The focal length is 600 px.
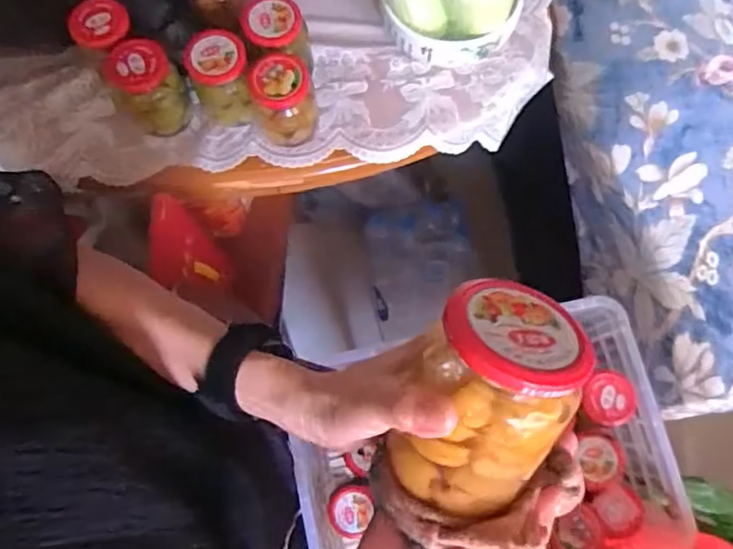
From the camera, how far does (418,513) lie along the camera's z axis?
305mm

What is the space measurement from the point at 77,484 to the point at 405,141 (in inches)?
25.23

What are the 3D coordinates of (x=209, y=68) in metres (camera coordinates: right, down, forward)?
(-0.185, -0.244, 0.712)

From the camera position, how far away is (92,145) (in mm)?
832

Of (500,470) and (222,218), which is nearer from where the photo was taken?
(500,470)

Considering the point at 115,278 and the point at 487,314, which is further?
the point at 115,278

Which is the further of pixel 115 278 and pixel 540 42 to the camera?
pixel 540 42

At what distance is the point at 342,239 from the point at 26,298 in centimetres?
121.4

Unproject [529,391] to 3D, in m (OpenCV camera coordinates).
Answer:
(0.069, 0.049, 0.251)

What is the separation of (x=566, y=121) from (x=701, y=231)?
252 mm

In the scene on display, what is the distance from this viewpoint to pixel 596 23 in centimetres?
83.7

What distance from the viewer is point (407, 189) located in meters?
1.409

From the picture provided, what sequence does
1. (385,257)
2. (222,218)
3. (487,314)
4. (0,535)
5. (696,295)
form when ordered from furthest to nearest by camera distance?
(385,257) → (222,218) → (696,295) → (487,314) → (0,535)

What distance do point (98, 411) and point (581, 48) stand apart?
819 millimetres

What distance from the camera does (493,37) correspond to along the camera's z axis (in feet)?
2.541

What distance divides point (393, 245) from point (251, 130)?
27.53 inches

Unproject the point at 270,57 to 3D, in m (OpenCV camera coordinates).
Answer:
(-0.115, -0.261, 0.720)

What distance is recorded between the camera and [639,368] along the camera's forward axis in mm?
781

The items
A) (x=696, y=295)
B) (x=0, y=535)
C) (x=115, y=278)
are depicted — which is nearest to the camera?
(x=0, y=535)

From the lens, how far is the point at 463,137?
2.761 feet

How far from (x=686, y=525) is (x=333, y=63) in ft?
2.557

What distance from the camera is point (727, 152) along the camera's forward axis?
78.1cm

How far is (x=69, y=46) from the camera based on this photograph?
2.779 ft
